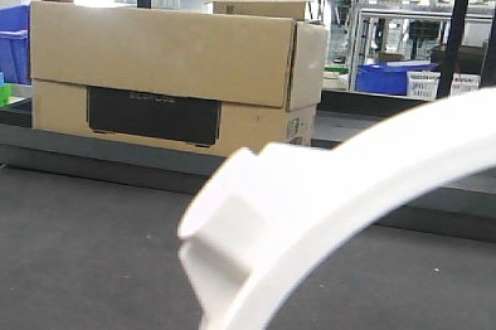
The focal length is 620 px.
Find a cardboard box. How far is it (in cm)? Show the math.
Position in the image: (207, 83)
Opposite edges: (31, 70), (320, 91)
Apparent span = sqrt((320 - 31)^2 + (91 - 70)^2) = 290 px
Physical span: about 50.5 cm
Depth = focal length * physical span / apparent span = 620 * 50.5 / 290 = 108.0 cm
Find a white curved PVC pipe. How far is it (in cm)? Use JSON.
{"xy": [277, 209], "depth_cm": 8.9}
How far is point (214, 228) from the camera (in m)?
0.090
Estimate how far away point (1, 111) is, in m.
1.585
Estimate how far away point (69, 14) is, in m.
1.024
